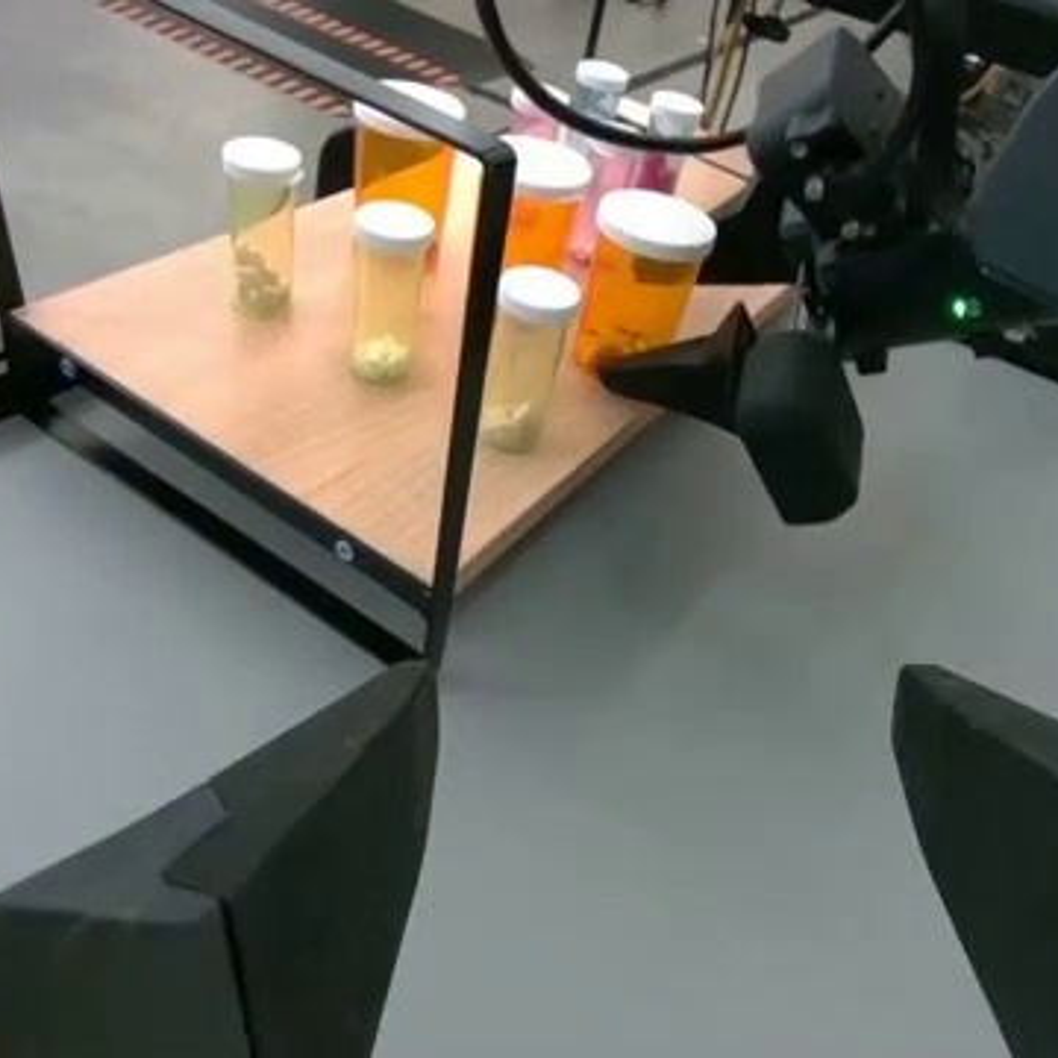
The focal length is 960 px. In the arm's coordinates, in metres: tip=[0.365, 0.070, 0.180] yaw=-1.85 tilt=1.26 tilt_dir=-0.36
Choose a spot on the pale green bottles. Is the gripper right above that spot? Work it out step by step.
Pale green bottles: at (383, 280)
Where the gripper would land: below the image
Gap right in the image ≈ -0.065 m
Gap up in the image ≈ 0.240 m
Image right, in the arm's axes = (cos(yaw), sin(yaw)) = (cos(-1.85), sin(-1.85)) = (-0.276, -0.961)
Image up, in the arm's axes = (-sin(yaw), cos(yaw)) = (0.961, -0.276)
Move = gap right × image right + gap up × image up = -0.065 × (-0.276, -0.961) + 0.240 × (0.961, -0.276) = (0.249, -0.004) m
New position = tip + move = (0.365, 0.070) + (0.249, -0.004) = (0.614, 0.066) m
Length of the move = √(0.249² + (-0.004)²) = 0.249 m
Lined up (within 0.02 m)? 0.249 ≥ 0.02, so no
